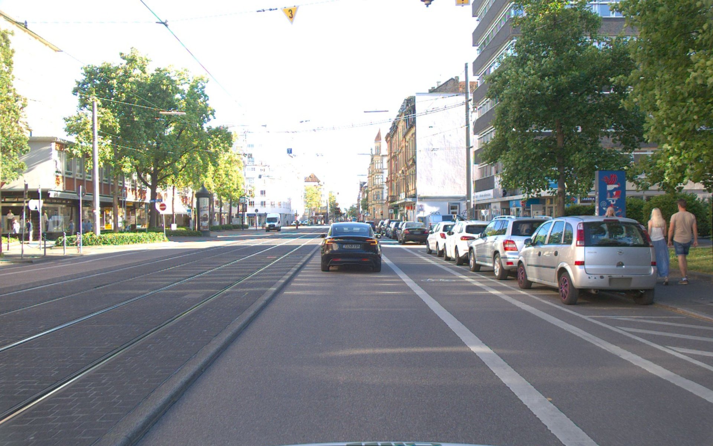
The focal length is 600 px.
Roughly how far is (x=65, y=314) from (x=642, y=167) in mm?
20055

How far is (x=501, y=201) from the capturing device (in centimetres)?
5111

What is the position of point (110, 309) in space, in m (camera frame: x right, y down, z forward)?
(-4.43, 1.52, 10.57)

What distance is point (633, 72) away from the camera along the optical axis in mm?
17415

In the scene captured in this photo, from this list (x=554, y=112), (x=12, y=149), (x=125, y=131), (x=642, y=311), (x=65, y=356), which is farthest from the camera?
(x=125, y=131)

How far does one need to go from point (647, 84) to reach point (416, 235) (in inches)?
924

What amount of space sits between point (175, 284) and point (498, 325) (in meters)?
8.34

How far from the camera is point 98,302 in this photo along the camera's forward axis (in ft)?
37.7

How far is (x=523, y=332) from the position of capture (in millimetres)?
8464

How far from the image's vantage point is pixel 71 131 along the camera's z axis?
161 ft

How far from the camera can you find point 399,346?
7.61 m

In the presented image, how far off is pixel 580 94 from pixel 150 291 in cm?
1977

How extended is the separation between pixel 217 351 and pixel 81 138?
1797 inches

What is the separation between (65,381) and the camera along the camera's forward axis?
19.5 feet

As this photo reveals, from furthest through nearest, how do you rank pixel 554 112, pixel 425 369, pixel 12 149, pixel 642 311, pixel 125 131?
pixel 125 131
pixel 12 149
pixel 554 112
pixel 642 311
pixel 425 369

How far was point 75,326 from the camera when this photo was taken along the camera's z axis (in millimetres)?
9033

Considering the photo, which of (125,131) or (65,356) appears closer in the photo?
(65,356)

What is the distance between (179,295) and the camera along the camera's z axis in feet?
40.6

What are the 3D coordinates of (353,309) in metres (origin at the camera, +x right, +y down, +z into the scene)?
(-0.16, 1.53, 10.67)

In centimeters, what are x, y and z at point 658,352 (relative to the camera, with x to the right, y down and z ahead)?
(352, 151, 713)

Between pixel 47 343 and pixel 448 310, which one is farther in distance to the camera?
pixel 448 310

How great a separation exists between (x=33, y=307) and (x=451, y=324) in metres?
8.10

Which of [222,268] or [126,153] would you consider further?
[126,153]
